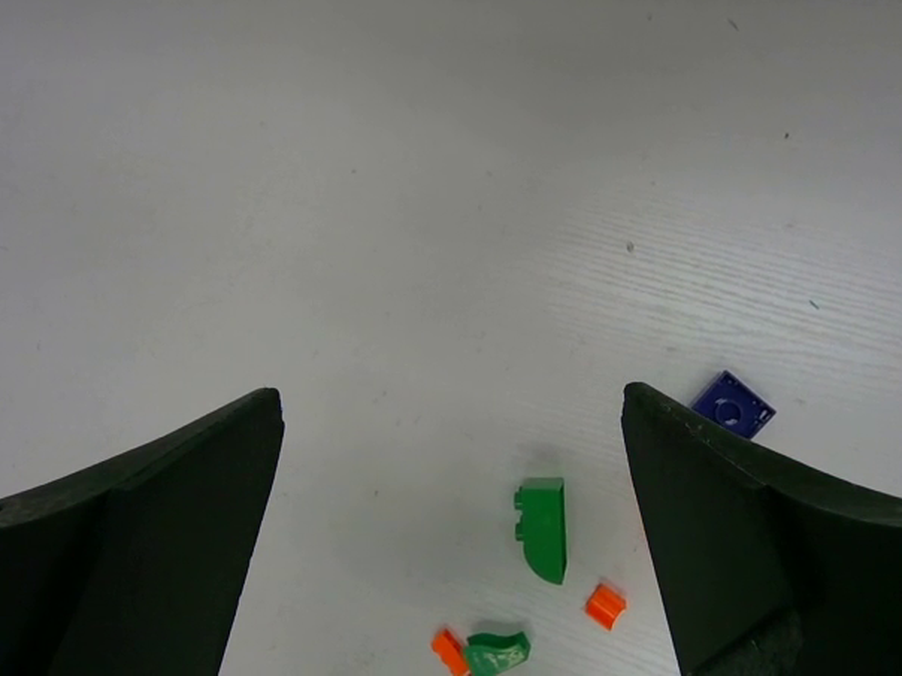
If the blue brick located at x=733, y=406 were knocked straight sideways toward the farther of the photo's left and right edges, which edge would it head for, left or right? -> left
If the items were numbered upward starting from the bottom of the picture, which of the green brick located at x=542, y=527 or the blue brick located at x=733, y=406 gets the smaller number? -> the green brick
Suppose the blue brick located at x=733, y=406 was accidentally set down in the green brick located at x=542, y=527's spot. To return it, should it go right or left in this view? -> right
